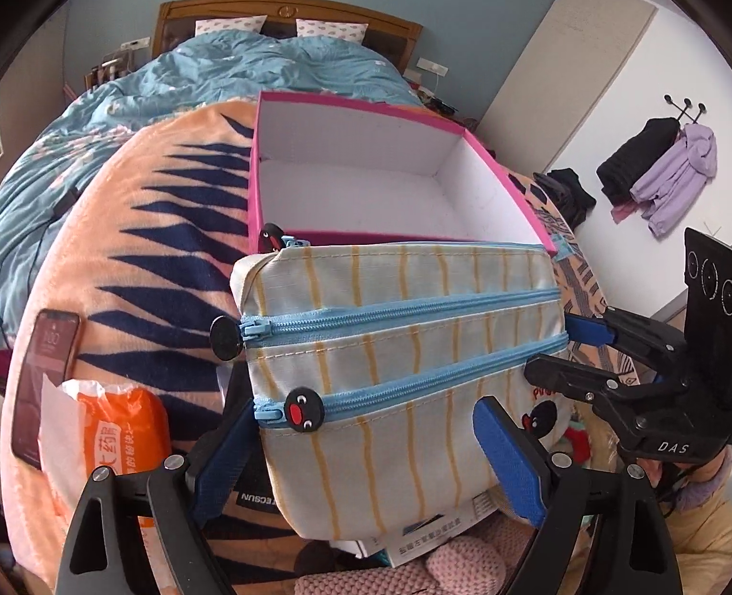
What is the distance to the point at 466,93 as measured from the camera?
189.9 centimetres

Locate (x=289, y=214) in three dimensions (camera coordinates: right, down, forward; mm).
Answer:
(-80, -89, 295)

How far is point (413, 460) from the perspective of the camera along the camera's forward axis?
0.109 meters

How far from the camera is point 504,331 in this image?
0.138m

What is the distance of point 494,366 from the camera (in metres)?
0.130

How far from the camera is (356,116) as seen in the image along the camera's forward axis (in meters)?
0.330

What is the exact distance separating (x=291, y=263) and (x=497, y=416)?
0.094 meters

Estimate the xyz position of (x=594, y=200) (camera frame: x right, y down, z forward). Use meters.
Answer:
(1.331, -0.603, 1.279)

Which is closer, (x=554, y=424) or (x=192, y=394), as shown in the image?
(x=554, y=424)

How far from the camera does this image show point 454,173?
409 millimetres

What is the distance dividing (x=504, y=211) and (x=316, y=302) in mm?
315

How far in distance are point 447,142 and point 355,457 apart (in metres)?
0.435

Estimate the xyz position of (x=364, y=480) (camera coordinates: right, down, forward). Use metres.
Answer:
(-0.001, 0.072, 0.100)

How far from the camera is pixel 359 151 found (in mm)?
382

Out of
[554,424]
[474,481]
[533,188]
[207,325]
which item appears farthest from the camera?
[533,188]

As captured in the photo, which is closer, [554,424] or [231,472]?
[231,472]

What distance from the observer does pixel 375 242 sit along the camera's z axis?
0.190 m

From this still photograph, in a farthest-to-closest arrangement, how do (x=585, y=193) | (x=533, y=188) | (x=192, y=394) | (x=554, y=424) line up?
1. (x=585, y=193)
2. (x=533, y=188)
3. (x=192, y=394)
4. (x=554, y=424)

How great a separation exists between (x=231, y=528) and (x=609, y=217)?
1923mm

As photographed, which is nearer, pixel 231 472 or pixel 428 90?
pixel 231 472

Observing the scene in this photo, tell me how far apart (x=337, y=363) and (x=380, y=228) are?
24.2 centimetres

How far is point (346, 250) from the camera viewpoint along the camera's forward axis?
0.113 metres

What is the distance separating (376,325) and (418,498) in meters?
0.079
